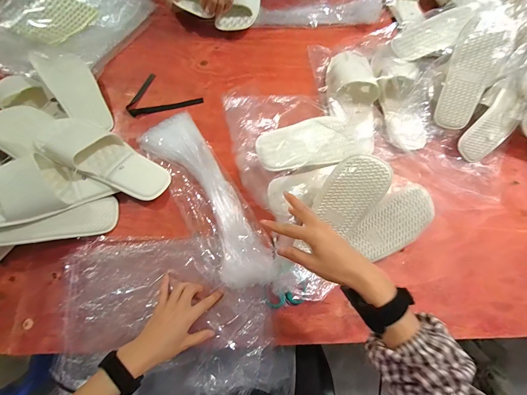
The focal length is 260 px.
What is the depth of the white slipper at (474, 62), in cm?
57.1
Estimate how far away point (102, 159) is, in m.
0.52
